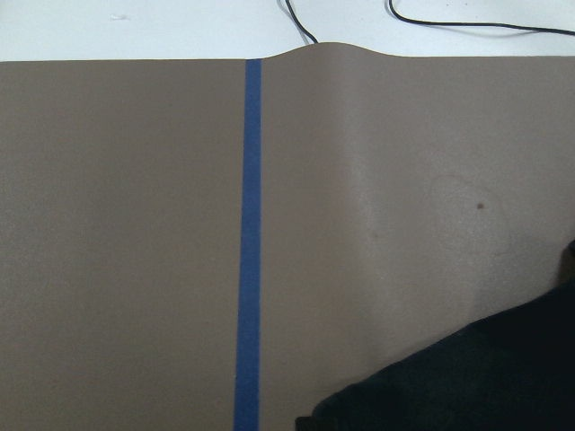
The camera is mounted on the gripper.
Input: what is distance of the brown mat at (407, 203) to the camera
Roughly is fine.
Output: ~0.22 m.
